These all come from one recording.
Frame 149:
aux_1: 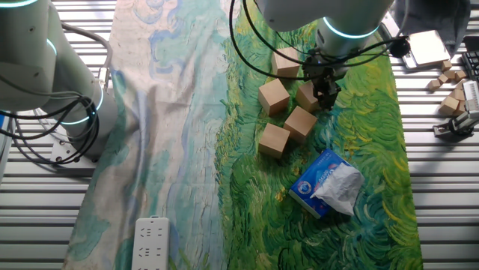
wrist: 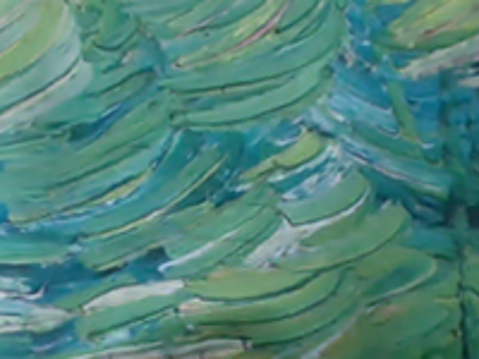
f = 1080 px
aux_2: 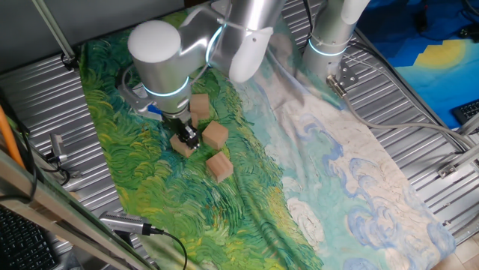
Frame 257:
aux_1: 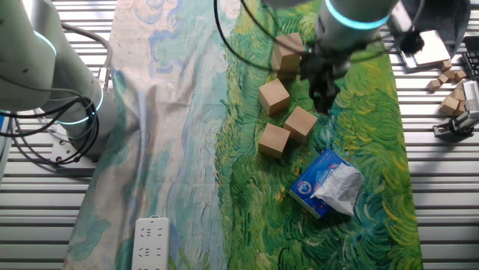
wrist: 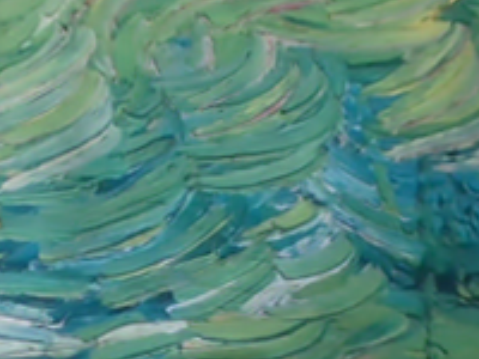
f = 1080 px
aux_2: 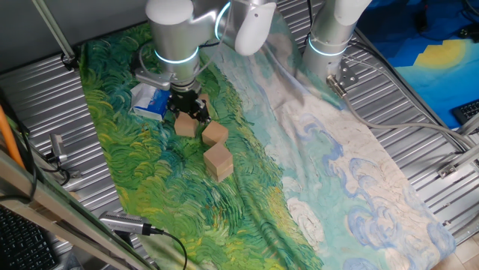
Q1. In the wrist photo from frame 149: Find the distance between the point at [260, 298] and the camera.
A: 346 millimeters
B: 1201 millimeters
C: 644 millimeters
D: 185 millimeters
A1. A

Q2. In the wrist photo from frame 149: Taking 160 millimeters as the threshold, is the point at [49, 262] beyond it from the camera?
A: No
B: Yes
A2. B

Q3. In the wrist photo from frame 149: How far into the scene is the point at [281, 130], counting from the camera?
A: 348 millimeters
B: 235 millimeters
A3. A

